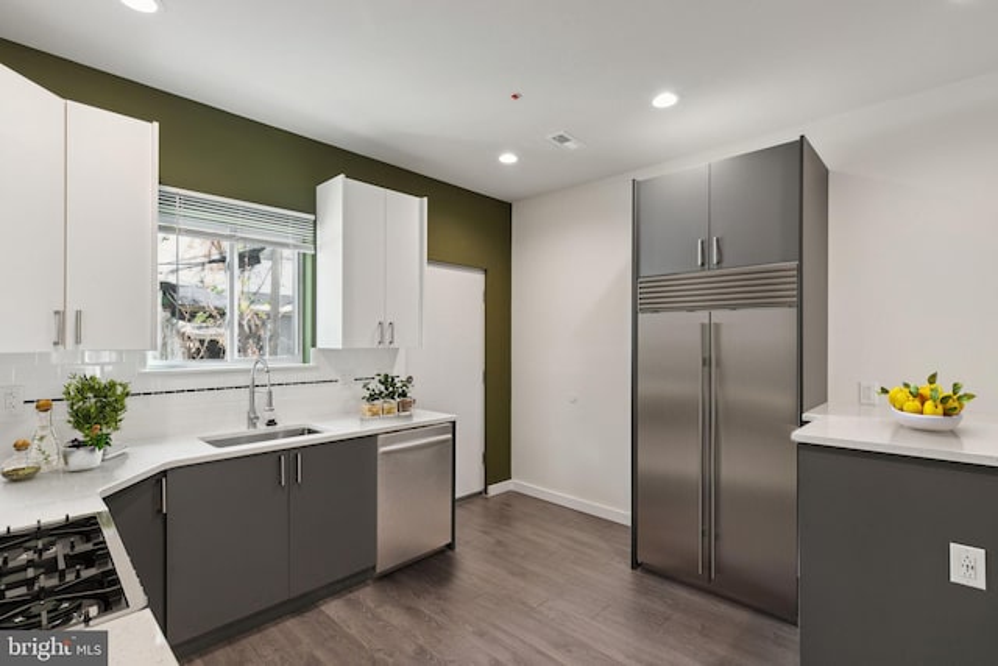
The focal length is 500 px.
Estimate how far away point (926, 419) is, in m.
1.88
